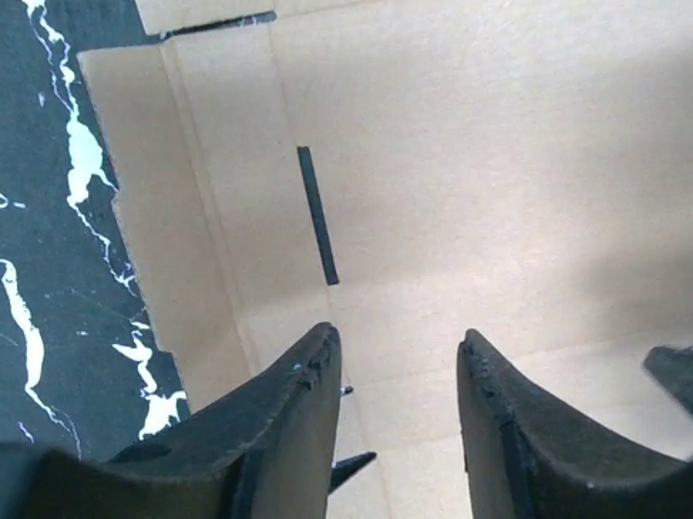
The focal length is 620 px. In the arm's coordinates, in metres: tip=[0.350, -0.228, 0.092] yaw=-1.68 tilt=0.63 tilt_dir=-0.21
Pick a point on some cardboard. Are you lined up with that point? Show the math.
Cardboard: at (565, 93)
Spot straight below the gripper: (384, 268)
Error right in the picture ~ 0.061 m
Error up in the picture ~ 0.060 m
Picture right, in the arm's axes = (cos(yaw), sin(yaw)) = (cos(-1.68), sin(-1.68)) = (-0.109, -0.994)
Picture up, in the arm's axes = (-sin(yaw), cos(yaw)) = (0.994, -0.109)
Move = error right * picture right + error up * picture up = 0.061 * (-0.109, -0.994) + 0.060 * (0.994, -0.109) = (0.053, -0.067) m
Goal = tip + move = (0.350, -0.228) + (0.053, -0.067) = (0.403, -0.295) m
Length of the move = sqrt(0.053**2 + (-0.067)**2) = 0.085 m
Lined up (within 0.02 m)? 0.085 >= 0.02, so no
